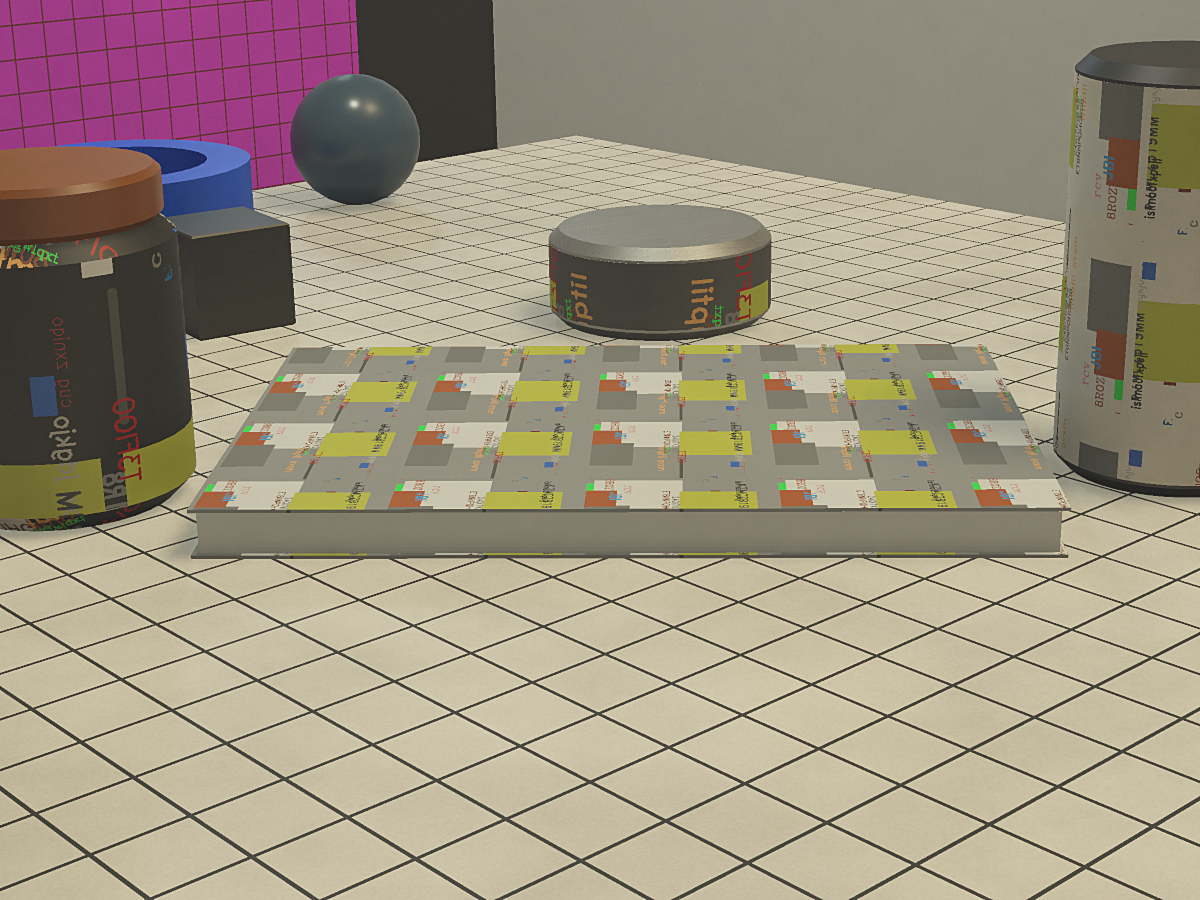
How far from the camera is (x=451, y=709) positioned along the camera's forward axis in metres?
0.459

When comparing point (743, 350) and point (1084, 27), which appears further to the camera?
point (1084, 27)

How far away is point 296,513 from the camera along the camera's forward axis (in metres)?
0.546

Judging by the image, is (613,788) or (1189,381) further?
(1189,381)

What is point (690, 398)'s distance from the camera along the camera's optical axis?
2.077ft

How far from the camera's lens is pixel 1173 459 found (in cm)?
57.5

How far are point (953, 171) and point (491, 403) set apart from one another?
3.172 m

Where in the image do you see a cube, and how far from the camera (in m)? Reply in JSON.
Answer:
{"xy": [234, 272], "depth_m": 0.759}

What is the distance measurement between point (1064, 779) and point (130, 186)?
0.296m

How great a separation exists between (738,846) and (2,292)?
26.5 centimetres

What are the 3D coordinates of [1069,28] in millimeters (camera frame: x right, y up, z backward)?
(809, 727, -3506)

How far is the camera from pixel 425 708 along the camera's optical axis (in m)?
0.460

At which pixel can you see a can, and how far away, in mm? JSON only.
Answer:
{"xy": [660, 272], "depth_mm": 737}

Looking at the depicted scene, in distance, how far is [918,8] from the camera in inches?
143.27

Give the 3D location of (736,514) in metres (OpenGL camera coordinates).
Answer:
(0.036, -0.017, -0.541)

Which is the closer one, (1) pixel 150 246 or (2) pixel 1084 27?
(1) pixel 150 246

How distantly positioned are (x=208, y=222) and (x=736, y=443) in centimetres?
27.3

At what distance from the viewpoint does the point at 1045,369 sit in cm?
70.7

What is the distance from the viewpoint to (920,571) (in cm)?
53.3
